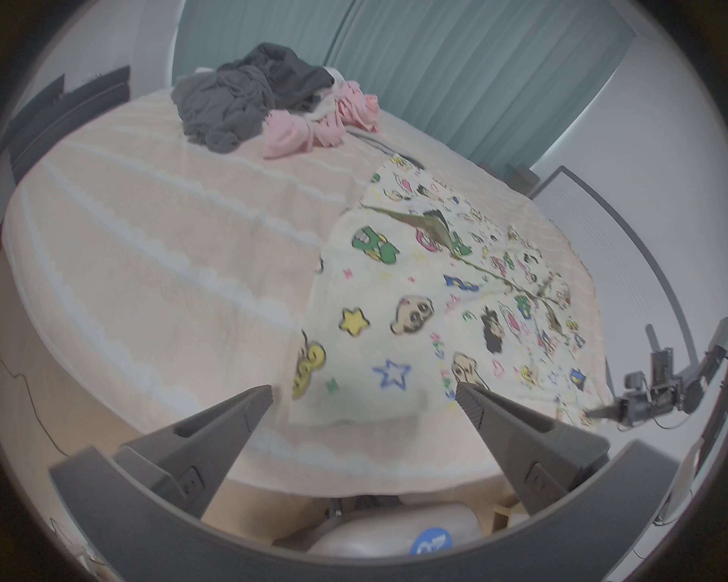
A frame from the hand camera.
farther-by the surface at (331, 127) vs the surface at (296, 199): 10 cm
farther-by the surface at (405, 224) vs the surface at (228, 432): 17 cm
farther-by the surface at (480, 345) vs the surface at (281, 444): 9 cm
sensor-to-surface at (200, 252) distance: 12 cm
d(the surface at (281, 444), the surface at (200, 252)): 15 cm
